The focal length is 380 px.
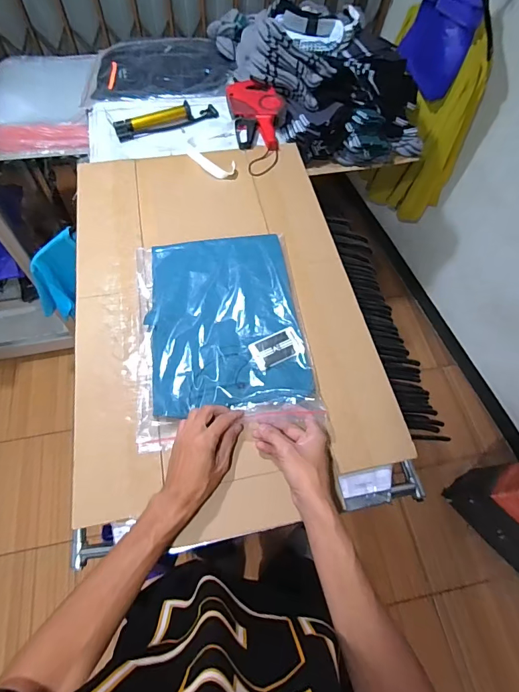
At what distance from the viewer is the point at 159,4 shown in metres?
1.654

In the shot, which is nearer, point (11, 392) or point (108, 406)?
point (108, 406)

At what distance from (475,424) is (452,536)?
0.465 metres

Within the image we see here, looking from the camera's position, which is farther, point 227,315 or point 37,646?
point 227,315

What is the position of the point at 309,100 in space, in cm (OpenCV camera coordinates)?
(12.7, -62.7, 95.1)

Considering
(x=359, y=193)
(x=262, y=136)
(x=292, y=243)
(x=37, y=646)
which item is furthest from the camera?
(x=359, y=193)

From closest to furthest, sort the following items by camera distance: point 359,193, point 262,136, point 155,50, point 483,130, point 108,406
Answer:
point 108,406
point 262,136
point 155,50
point 483,130
point 359,193

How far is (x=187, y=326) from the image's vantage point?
0.653 meters

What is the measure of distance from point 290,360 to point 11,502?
54.87 inches

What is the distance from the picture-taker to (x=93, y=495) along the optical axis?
1.839ft

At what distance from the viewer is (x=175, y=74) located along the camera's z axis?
99.3 cm

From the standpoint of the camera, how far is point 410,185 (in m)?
1.551

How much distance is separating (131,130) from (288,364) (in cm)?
69.8

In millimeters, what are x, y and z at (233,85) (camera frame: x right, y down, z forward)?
(-64, -647, 919)

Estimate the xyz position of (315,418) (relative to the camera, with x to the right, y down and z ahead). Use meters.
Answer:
(0.083, 0.106, 0.582)

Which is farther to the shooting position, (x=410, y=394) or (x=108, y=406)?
(x=410, y=394)

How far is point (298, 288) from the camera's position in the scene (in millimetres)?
713

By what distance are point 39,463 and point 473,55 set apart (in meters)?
2.094

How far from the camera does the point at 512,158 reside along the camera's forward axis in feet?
4.515

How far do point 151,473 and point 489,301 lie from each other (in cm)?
162.1

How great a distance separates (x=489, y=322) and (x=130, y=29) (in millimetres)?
2052

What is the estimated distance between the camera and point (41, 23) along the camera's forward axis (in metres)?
1.603

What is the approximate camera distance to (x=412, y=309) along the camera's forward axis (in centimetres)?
186.0
